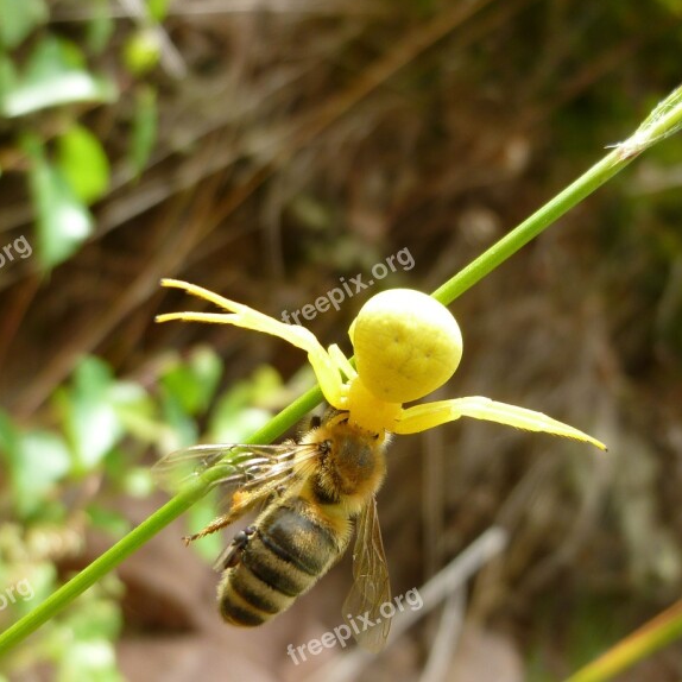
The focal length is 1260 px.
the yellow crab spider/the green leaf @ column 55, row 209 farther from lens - the green leaf
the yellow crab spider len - 2.7 cm
